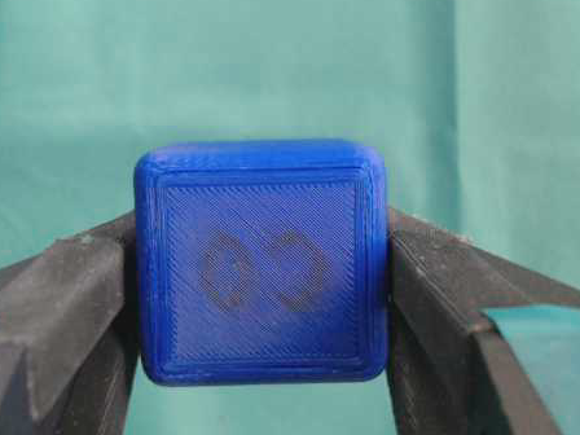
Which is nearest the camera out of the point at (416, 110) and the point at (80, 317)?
The point at (80, 317)
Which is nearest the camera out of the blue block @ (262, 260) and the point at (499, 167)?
The blue block @ (262, 260)
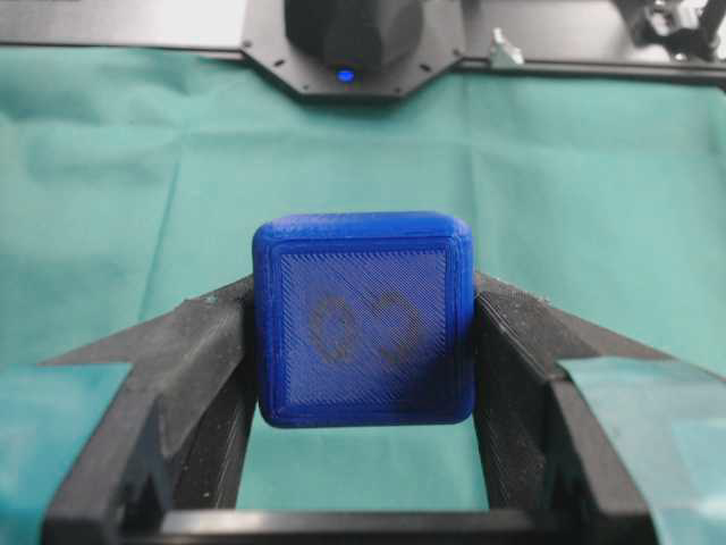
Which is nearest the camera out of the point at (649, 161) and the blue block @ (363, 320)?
The blue block @ (363, 320)
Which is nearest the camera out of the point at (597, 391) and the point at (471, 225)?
The point at (597, 391)
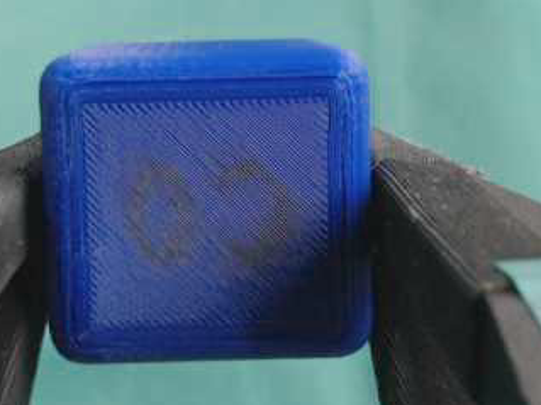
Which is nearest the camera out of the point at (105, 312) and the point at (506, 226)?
The point at (506, 226)
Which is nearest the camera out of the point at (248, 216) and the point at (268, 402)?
The point at (248, 216)
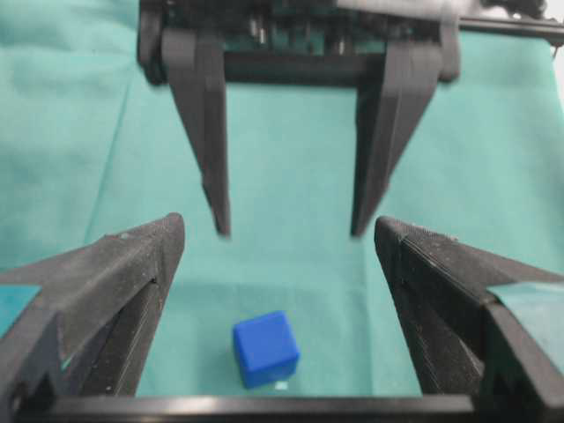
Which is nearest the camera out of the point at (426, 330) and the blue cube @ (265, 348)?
The point at (426, 330)
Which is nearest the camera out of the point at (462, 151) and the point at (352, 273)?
The point at (352, 273)
